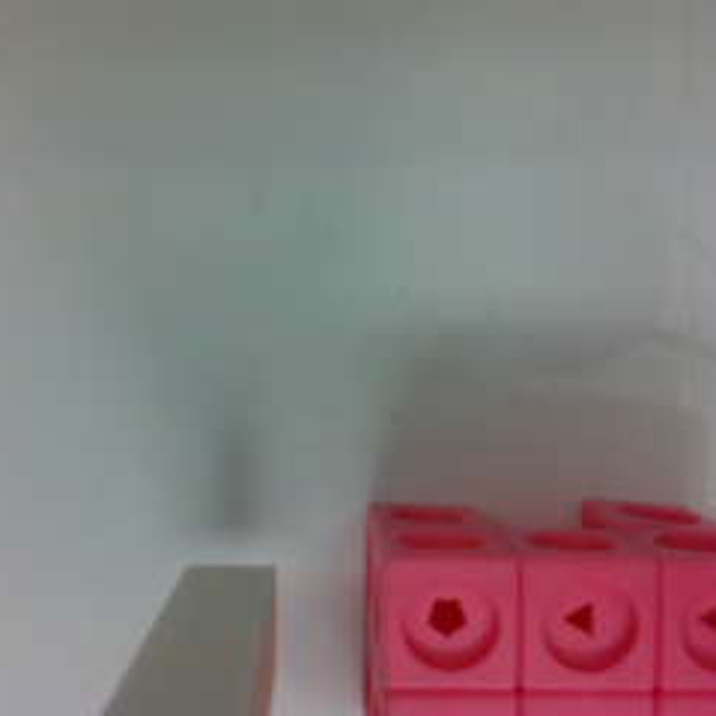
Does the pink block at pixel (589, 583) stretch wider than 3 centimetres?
no
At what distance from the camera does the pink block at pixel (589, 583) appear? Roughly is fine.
13 centimetres
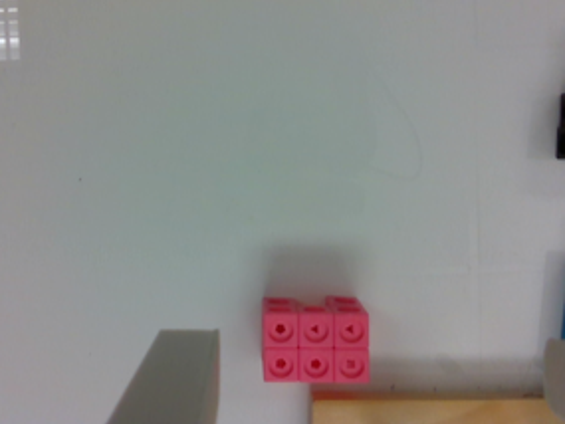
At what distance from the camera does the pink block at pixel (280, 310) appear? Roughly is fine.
35 centimetres
